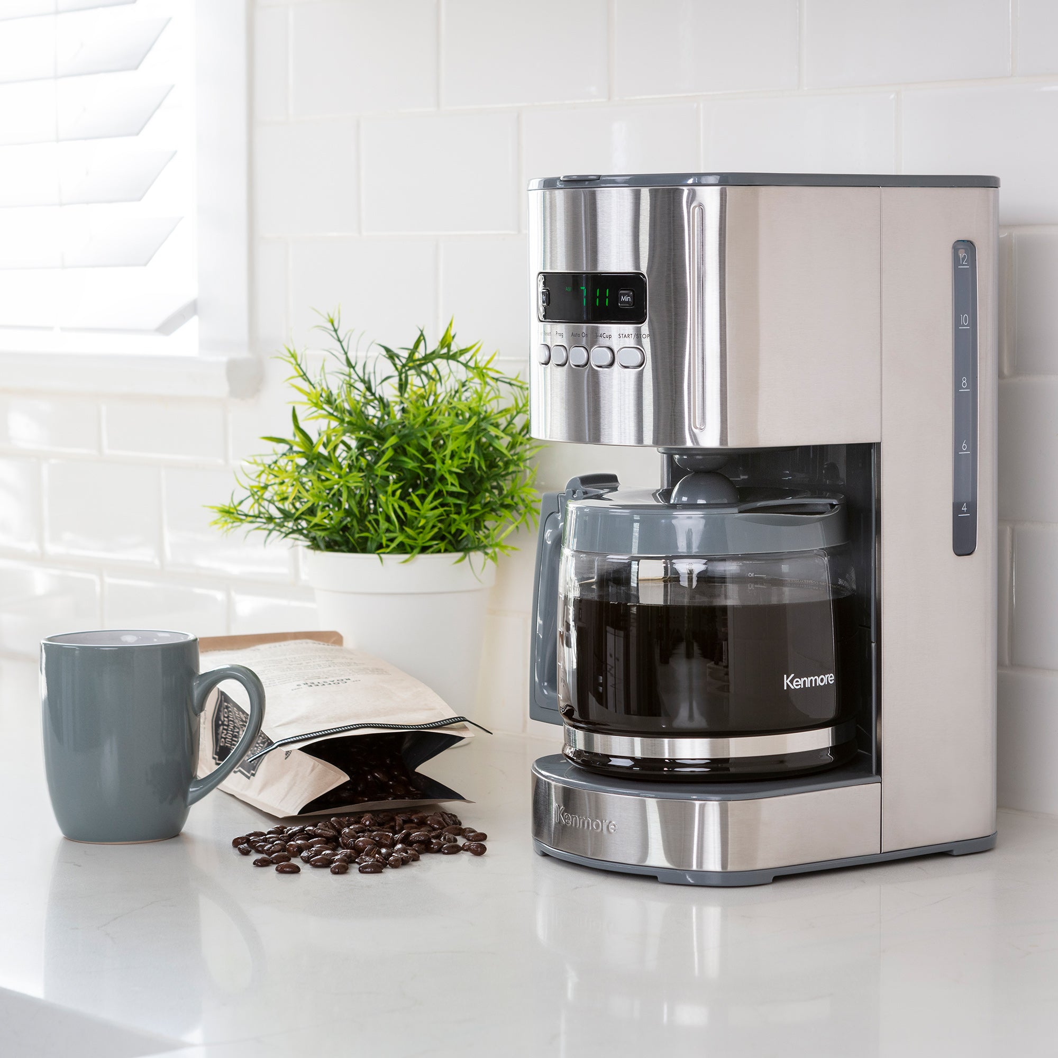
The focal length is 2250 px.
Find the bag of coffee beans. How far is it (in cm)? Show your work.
Position in the image: (327, 730)
Endpoints: (204, 709), (468, 736)
Span in the image = √((468 - 204)² + (736 - 709)²) = 265 px
True span ≈ 14.9 cm
Distance = focal length × true span / span in the image = 2250 × 14.9 / 265 = 126.5 cm
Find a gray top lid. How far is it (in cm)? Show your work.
Position in the image: (760, 179)
Endpoints: (529, 182), (995, 179)
Span in the image = √((995 - 529)² + (182 - 179)²) = 466 px
True span ≈ 22.6 cm
Distance = focal length × true span / span in the image = 2250 × 22.6 / 466 = 109.1 cm
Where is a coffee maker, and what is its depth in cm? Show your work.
Position in the image: (766, 521)
Endpoints: (760, 881), (771, 178)
Span in the image = √((771 - 760)² + (881 - 178)²) = 703 px
True span ≈ 35.3 cm
Distance = focal length × true span / span in the image = 2250 × 35.3 / 703 = 113.0 cm
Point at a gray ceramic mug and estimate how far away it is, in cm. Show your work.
Position in the image: (129, 732)
Endpoints: (112, 840), (146, 632)
Span in the image = √((146 - 112)² + (840 - 632)²) = 211 px
True span ≈ 11.0 cm
Distance = focal length × true span / span in the image = 2250 × 11.0 / 211 = 117.3 cm
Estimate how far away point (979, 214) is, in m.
1.13
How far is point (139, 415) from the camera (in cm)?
170.3
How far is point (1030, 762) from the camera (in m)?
1.27
